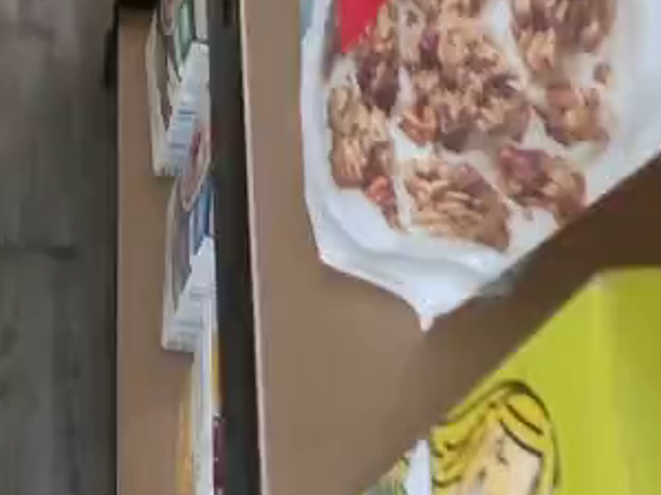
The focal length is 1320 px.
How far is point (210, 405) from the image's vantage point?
82.3 cm

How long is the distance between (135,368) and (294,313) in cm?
69.4

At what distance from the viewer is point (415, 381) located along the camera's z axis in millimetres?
355

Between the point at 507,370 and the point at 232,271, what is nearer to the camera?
the point at 507,370

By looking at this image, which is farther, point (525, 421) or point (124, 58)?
point (124, 58)

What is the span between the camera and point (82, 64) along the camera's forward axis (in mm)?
1233

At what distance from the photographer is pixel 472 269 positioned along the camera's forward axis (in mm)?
332

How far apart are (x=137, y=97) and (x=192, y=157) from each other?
0.21 meters

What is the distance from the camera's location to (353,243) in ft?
1.14

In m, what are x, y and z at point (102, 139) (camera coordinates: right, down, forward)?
(-0.208, -0.098, 1.201)

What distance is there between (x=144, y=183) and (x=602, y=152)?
857mm

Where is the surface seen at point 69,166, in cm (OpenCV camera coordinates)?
(-23.4, -7.3, 118.1)

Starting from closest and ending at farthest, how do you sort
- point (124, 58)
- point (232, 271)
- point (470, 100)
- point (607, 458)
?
point (607, 458), point (470, 100), point (232, 271), point (124, 58)

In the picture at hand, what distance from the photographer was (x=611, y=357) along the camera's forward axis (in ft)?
0.65

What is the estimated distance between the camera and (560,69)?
27.1 centimetres

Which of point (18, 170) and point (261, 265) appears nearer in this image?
point (261, 265)

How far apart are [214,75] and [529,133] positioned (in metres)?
0.18

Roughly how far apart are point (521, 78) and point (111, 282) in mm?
889

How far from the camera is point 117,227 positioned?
1088mm

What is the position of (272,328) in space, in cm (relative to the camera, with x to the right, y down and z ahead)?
(-1.6, 2.2, 35.4)

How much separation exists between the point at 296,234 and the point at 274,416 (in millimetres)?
55

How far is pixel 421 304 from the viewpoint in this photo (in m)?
0.36

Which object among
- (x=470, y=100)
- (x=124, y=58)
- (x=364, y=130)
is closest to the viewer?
(x=470, y=100)
